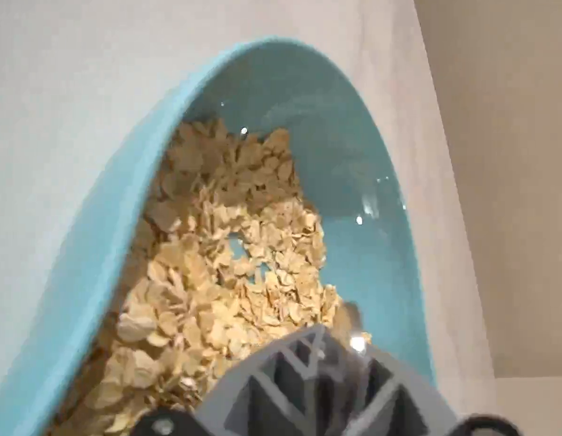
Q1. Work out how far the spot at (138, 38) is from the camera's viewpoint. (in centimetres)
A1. Around 14.8cm.

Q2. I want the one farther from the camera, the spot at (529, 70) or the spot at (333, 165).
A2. The spot at (529, 70).

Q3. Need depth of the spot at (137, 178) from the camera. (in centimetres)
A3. Around 7.3cm.

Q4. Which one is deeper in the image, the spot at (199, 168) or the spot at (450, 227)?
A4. The spot at (450, 227).

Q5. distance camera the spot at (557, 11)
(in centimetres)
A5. Around 70.5cm.

